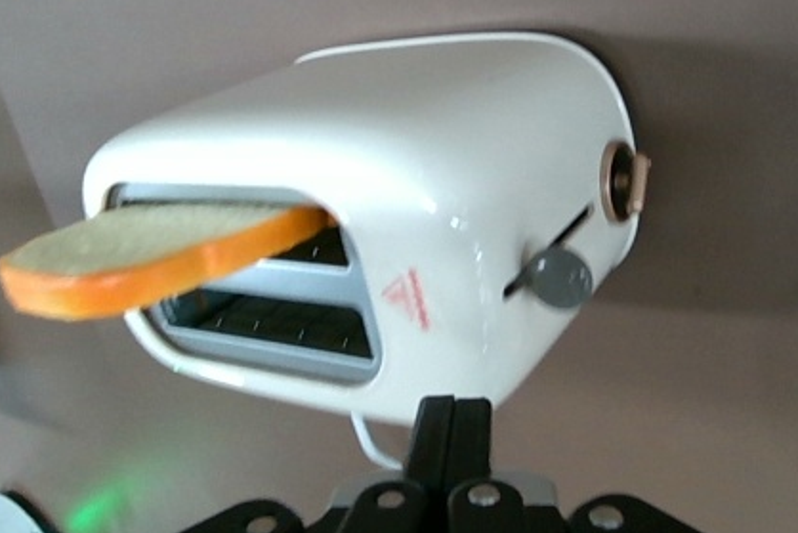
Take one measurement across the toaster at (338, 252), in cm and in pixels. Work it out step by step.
Real size ~ 25.6 cm
Edges: (132, 331), (632, 142)
Size in pixels = sqrt((632 - 132)**2 + (331 - 142)**2) = 535 px
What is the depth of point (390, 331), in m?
0.270
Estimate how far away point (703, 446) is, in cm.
42.2
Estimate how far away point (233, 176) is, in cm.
27.8
